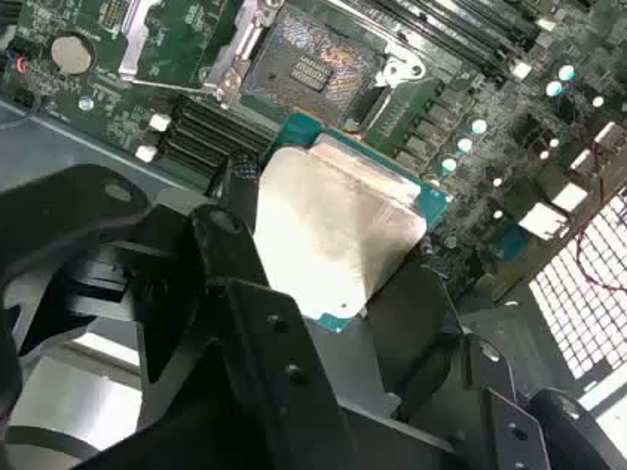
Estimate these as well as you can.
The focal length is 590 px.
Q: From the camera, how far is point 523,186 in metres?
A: 0.342 metres
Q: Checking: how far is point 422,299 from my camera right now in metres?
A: 0.136 metres
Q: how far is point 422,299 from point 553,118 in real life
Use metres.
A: 0.231 metres
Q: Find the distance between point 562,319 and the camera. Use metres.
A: 0.308 metres
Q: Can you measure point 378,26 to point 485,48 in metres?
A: 0.056 metres
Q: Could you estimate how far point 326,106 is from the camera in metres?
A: 0.318 metres
